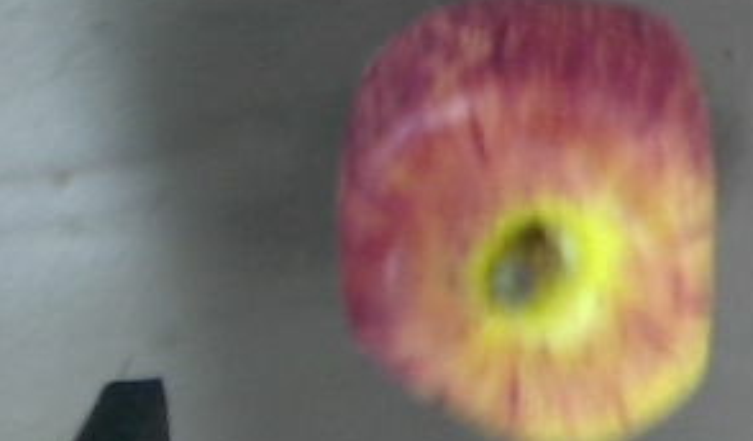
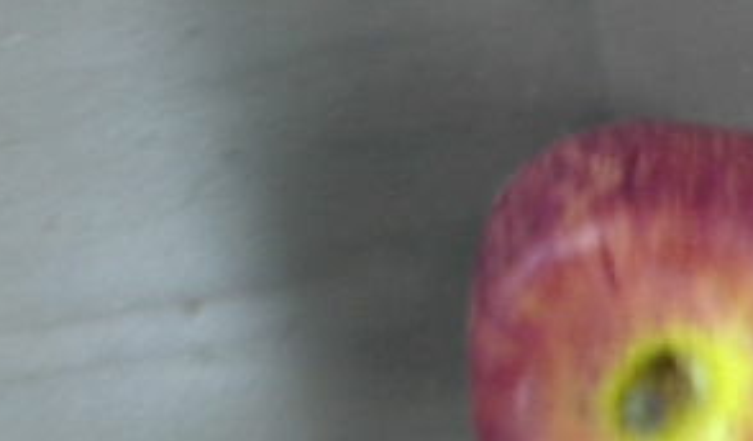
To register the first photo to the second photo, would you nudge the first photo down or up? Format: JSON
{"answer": "down"}
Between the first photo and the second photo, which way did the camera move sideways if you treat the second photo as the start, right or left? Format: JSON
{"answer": "right"}
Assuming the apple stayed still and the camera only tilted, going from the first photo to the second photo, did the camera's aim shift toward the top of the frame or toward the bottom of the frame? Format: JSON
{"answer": "toward the top of the frame"}
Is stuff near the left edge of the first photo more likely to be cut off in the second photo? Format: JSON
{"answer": "no"}
